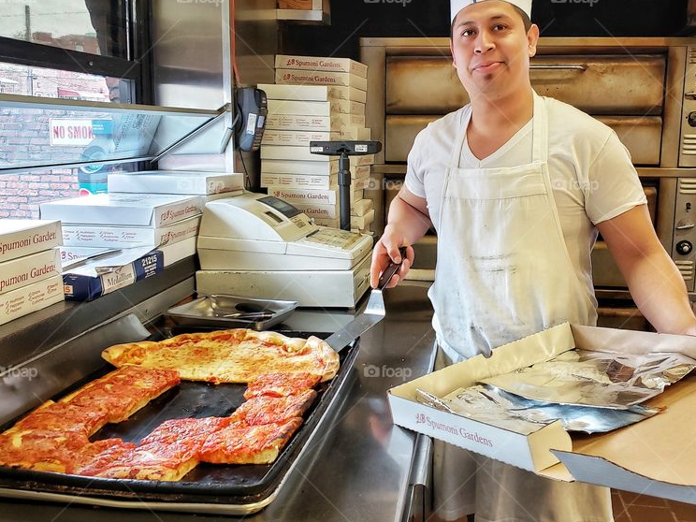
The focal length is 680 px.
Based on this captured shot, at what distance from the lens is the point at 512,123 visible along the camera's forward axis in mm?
1708

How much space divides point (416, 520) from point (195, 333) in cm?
80

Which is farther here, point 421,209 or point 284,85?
point 284,85

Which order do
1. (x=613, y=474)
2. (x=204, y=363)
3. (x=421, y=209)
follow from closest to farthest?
(x=613, y=474) → (x=204, y=363) → (x=421, y=209)

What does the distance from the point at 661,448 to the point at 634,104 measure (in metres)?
2.46

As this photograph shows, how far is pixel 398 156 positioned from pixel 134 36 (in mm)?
1331

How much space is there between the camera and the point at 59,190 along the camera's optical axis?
2503mm

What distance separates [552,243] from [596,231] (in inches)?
6.3

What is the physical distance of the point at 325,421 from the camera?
4.85ft

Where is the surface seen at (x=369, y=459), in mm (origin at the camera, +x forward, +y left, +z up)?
(1329, -43, -385)

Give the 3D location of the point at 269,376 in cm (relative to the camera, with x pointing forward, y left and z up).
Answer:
(162, 18, -27)

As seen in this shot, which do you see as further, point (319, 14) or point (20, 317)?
point (319, 14)

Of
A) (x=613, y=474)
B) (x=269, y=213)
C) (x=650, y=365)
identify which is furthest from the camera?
(x=269, y=213)

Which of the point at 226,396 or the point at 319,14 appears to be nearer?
the point at 226,396

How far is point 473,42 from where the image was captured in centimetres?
163

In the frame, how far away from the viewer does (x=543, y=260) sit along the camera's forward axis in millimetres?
1683

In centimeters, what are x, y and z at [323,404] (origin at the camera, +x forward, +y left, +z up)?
(146, 5, -30)

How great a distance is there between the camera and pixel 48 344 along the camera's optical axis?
1620mm

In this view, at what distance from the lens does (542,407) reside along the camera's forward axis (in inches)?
51.2

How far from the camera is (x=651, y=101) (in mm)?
3124

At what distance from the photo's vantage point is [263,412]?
1.41 m

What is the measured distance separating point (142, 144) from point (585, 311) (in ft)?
6.07

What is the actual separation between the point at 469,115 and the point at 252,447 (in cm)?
105
